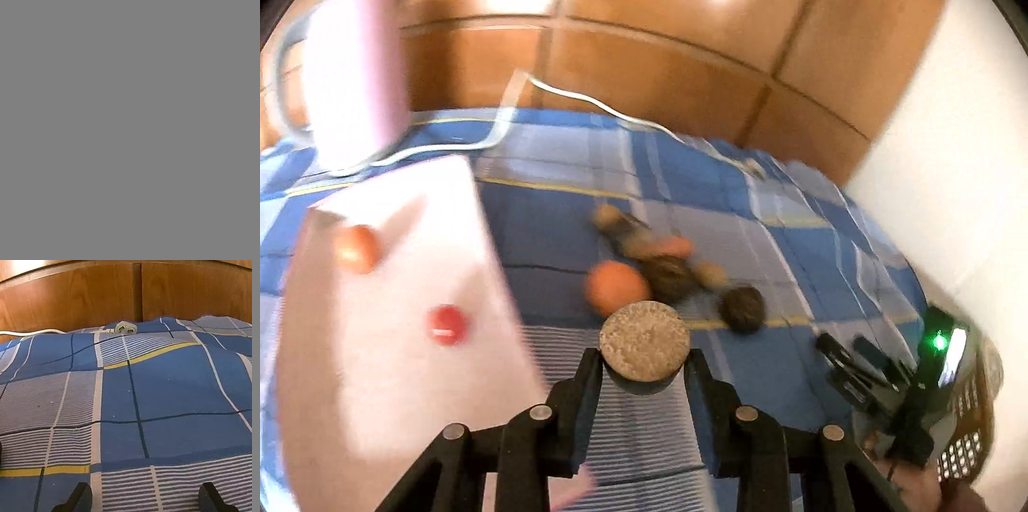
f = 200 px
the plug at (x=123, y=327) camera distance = 33.8 cm.
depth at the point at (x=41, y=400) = 20.8 cm.
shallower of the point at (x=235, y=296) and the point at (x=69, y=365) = The point at (x=69, y=365).
